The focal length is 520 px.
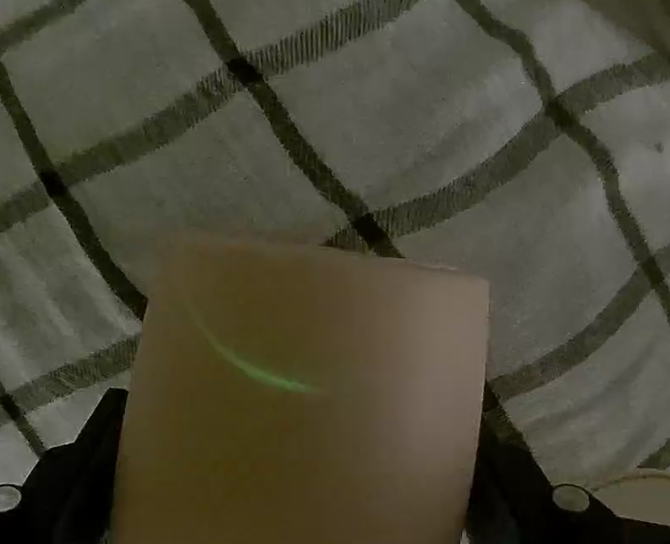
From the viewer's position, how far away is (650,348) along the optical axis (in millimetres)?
123

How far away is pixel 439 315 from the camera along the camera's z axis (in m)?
0.088

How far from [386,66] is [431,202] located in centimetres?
3.4

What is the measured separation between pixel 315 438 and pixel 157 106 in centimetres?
8.8

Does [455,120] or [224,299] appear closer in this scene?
[224,299]

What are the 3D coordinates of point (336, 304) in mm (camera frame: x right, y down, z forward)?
(0, 5, 84)

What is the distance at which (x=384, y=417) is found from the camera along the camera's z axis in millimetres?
81

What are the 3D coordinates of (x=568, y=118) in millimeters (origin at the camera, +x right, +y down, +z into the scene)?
(59, -37, 117)

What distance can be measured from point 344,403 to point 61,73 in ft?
0.364

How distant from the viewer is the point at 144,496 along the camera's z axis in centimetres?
8.0

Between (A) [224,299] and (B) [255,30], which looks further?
(B) [255,30]

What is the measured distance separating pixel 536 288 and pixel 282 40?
3.39 inches

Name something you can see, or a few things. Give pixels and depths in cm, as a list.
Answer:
- pink cup (291, 501): 7.9 cm
- checked cloth (256, 86): 11.8 cm

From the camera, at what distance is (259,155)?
0.393 feet

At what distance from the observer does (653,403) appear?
0.125 m

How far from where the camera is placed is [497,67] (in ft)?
0.380

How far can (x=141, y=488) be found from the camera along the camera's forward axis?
8.1 centimetres

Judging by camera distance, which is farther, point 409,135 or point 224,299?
point 409,135
